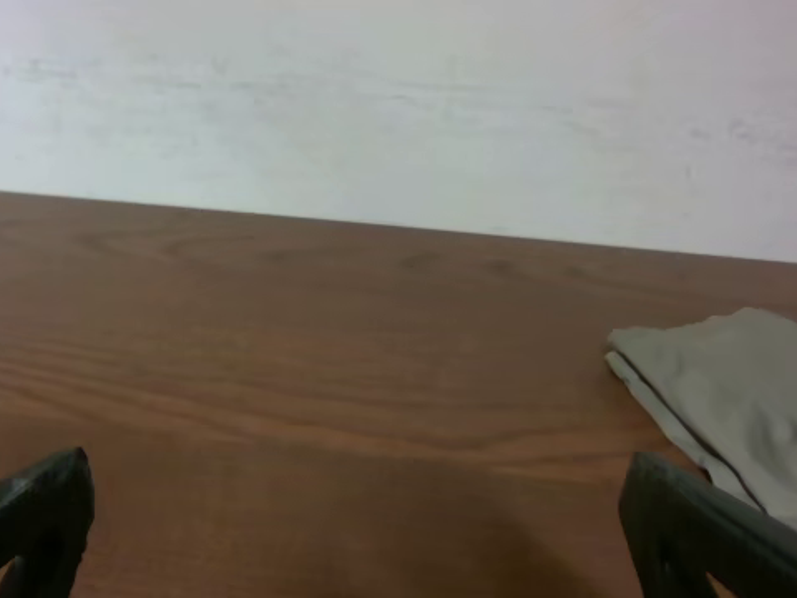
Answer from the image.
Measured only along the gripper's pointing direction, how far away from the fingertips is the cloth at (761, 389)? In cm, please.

24.7cm

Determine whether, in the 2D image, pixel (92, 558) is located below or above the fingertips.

Below

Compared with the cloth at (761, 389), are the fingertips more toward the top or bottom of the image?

Bottom

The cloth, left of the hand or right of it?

Right

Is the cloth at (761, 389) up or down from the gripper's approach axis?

Down

